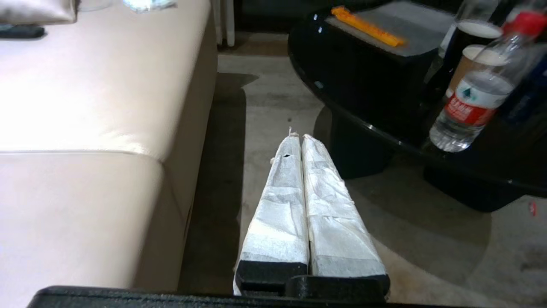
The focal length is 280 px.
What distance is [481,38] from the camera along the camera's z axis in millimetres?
601

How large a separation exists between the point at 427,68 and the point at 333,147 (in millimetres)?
323

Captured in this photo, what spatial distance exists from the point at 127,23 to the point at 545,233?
140.3 cm

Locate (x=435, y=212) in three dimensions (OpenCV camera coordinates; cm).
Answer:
(53.6, 17.8, 90.5)

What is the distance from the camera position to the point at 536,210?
3.076 ft

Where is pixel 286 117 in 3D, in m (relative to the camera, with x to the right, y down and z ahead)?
(0.055, -0.181, 1.212)

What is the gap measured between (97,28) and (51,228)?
594mm

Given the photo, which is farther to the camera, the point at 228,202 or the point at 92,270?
the point at 228,202

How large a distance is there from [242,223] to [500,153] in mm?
643

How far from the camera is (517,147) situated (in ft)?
1.625

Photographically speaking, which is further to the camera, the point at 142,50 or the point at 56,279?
the point at 142,50

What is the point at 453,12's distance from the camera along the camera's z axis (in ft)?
3.340

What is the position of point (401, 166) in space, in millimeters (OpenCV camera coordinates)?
(484, 29, 1040)

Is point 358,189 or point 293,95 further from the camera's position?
point 293,95

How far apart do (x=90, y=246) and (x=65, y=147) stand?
0.196 m

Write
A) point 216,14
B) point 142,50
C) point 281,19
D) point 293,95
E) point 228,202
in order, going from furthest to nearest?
point 281,19 > point 216,14 > point 293,95 > point 228,202 > point 142,50

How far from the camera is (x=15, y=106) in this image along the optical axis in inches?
19.28

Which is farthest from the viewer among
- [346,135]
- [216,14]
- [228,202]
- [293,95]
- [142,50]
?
[216,14]

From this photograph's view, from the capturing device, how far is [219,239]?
799 mm

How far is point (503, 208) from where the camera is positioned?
93.7cm

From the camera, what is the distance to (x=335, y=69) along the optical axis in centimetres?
65.9

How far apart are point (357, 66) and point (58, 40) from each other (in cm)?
72.4

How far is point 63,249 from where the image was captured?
1.036 ft
